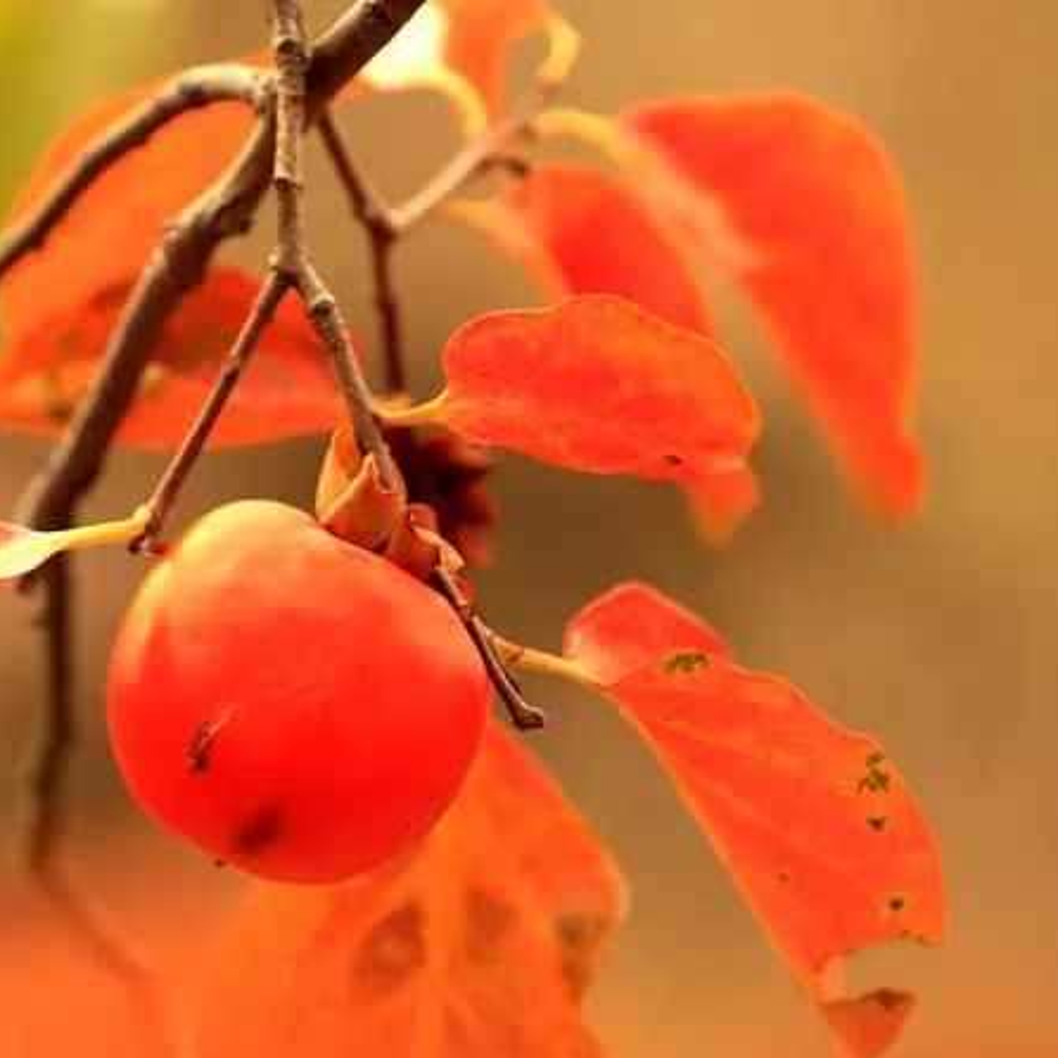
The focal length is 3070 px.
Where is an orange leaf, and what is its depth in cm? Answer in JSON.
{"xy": [447, 1042], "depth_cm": 38.9}
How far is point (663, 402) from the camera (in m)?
0.348
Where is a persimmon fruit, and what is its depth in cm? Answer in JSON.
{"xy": [290, 696], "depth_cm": 32.3}
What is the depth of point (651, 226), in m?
0.454
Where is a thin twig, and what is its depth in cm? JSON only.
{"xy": [22, 245], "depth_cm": 42.1}
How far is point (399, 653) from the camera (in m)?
0.324
